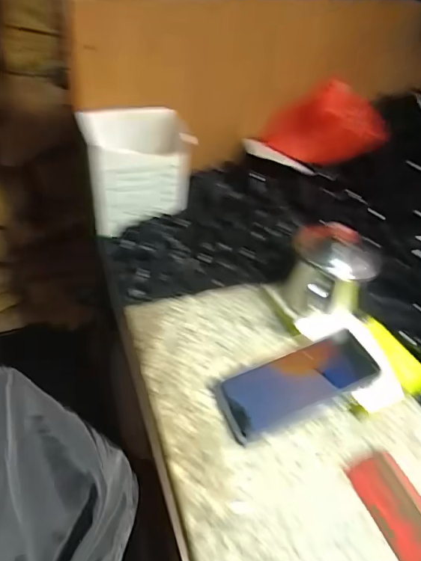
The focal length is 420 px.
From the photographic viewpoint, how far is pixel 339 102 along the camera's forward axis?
525 mm

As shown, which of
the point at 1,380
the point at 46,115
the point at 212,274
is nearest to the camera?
the point at 1,380

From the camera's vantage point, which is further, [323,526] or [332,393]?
[332,393]

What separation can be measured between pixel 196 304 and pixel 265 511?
23.7cm

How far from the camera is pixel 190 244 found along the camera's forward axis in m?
0.58

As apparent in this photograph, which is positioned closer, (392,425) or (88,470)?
(88,470)

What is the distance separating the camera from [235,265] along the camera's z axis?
1.814 feet

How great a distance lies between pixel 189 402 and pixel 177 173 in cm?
29.8

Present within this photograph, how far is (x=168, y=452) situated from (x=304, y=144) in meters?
0.46

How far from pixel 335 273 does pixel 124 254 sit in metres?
0.27

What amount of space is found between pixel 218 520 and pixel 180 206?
0.39 m

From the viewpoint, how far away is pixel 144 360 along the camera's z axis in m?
0.44

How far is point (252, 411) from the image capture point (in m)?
0.40

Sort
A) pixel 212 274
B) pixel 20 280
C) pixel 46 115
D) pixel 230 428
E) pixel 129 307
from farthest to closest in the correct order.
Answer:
pixel 20 280 > pixel 46 115 > pixel 212 274 > pixel 129 307 > pixel 230 428

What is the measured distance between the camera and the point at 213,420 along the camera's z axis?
396 millimetres

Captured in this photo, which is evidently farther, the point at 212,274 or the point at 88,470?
the point at 212,274

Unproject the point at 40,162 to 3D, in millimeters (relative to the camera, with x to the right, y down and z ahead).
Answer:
(-381, -264, 931)

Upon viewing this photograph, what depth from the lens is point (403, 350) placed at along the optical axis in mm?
453

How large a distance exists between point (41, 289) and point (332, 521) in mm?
1050

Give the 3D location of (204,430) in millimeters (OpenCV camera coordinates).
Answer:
(-5, 139, 388)

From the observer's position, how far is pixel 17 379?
0.766ft

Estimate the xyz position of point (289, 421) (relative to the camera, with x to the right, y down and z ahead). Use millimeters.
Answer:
(73, 131, 390)

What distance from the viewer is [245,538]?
12.87 inches
